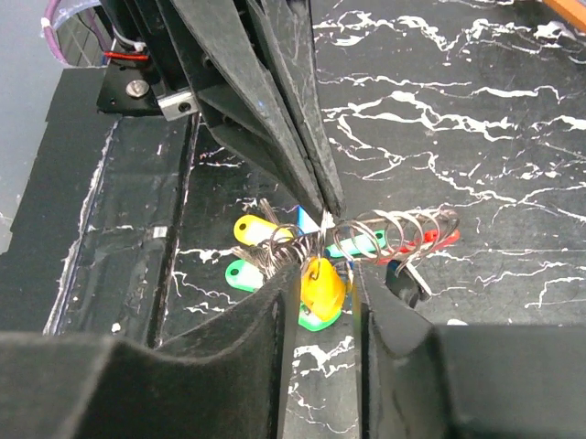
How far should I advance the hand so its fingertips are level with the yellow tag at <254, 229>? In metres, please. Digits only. 0.109
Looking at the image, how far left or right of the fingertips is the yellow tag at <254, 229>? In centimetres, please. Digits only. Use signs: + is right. -6.0
